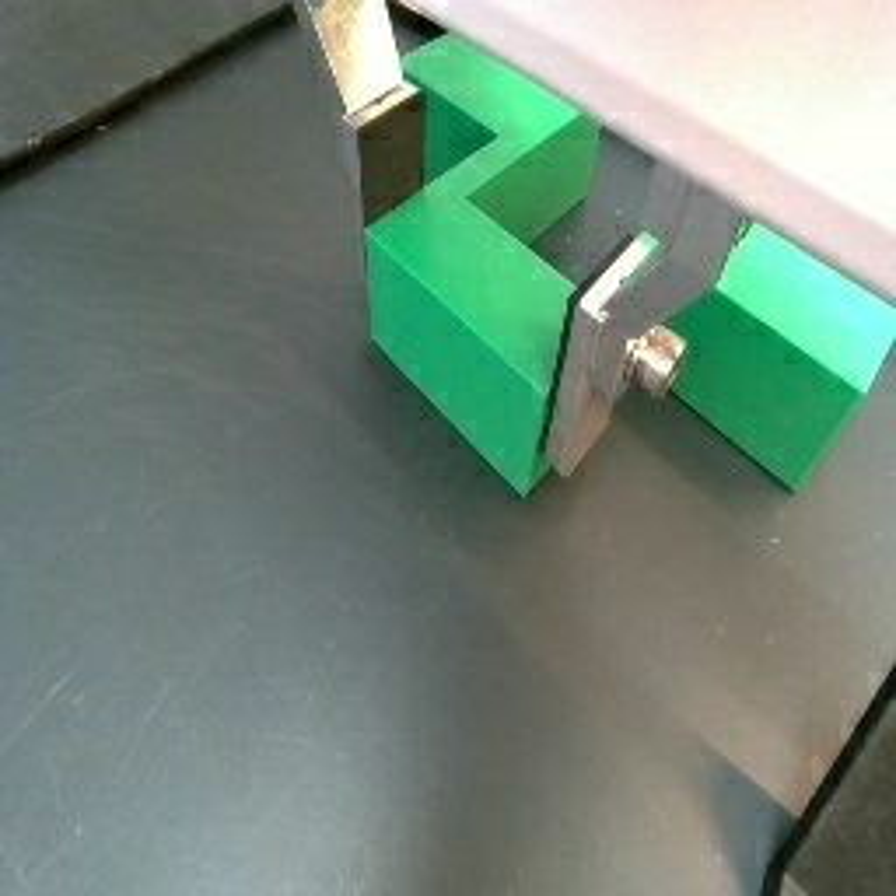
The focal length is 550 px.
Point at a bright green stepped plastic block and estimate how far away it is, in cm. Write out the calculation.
Location: (470, 316)
Opposite edges: (370, 245), (563, 276)
Size in the image = √((563 − 370)² + (276 − 245)²) = 195 px
Actual size ≈ 5.5 cm
Depth = focal length × actual size / size in the image = 550 × 5.5 / 195 = 15.5 cm
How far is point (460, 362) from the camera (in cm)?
14.9
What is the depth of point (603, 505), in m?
0.143
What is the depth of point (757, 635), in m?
0.128
